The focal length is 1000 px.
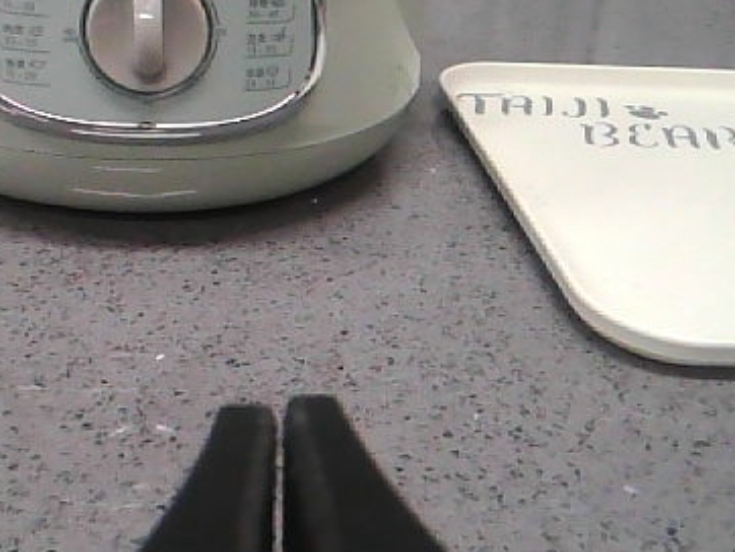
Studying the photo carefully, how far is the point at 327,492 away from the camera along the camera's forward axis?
0.308 ft

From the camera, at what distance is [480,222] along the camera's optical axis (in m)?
0.409

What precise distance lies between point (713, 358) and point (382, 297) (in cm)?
10.6

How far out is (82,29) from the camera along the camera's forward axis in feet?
1.009

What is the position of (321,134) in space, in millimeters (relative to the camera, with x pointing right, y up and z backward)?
(-17, 52, -367)

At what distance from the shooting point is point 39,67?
0.313m

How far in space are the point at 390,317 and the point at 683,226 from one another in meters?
0.141

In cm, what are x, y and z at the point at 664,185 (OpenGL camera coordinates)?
(12.8, 4.0, -44.9)

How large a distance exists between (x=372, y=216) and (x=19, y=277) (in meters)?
0.142

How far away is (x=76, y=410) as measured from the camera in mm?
279

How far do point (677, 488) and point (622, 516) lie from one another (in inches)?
0.87

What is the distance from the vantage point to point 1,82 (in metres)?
0.317

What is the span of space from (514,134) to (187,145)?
197mm

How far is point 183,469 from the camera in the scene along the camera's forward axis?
0.870 ft

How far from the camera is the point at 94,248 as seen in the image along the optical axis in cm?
35.7

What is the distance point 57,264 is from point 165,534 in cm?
27.4

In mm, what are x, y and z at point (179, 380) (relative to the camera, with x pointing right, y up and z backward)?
(-56, -31, -297)

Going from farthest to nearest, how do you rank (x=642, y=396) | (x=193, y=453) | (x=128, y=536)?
(x=642, y=396) → (x=193, y=453) → (x=128, y=536)

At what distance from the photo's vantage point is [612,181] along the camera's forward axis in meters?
0.445

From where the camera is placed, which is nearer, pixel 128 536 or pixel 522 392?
pixel 128 536

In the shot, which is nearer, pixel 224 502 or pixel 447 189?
pixel 224 502

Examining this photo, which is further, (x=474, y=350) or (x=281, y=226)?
(x=281, y=226)

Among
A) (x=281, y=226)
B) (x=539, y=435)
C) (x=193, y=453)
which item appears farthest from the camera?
(x=281, y=226)
